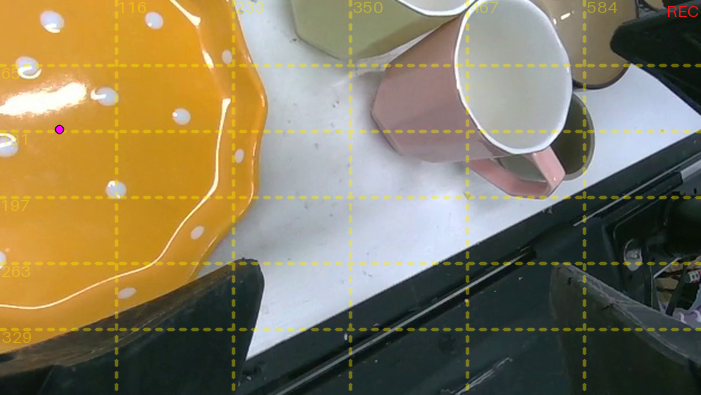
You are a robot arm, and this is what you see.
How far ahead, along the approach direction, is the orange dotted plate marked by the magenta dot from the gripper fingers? About 7.2 centimeters.
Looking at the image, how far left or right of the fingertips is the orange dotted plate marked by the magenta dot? 14.7 centimeters to the left.
